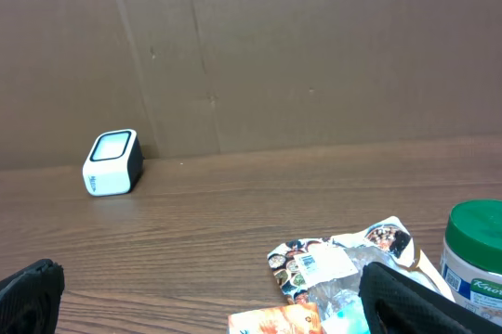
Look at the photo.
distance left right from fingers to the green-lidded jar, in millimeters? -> right by 192
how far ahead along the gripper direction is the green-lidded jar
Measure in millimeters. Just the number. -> 102
